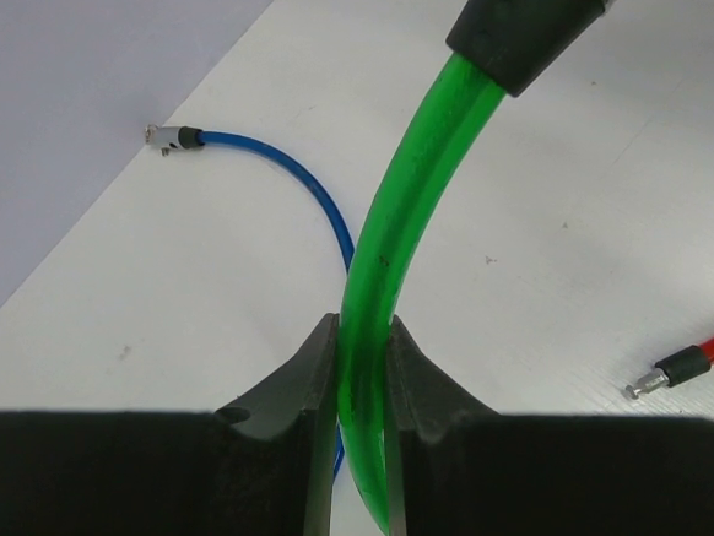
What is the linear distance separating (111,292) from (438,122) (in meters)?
0.516

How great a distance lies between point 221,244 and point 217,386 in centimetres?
14.0

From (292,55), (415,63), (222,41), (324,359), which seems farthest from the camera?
(222,41)

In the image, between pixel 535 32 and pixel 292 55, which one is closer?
pixel 535 32

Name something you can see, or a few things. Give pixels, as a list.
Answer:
- green cable (406,196)

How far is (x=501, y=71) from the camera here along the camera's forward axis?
0.254ft

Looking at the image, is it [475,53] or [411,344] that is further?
[411,344]

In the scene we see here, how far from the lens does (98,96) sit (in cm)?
52.0

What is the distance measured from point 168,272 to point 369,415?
1.369ft

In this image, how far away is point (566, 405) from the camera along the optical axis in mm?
307

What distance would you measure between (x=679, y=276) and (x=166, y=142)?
51.1cm

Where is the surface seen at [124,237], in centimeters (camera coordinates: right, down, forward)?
(-26.0, -3.4, 53.8)

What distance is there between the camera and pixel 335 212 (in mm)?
426

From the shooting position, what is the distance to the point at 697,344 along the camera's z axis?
0.948ft

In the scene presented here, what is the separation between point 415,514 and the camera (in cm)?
6.1

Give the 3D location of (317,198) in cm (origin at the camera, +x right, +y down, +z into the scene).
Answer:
(-3.7, -6.4, 44.1)

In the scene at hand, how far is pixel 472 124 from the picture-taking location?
0.277 feet

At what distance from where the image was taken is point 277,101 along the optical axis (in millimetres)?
520
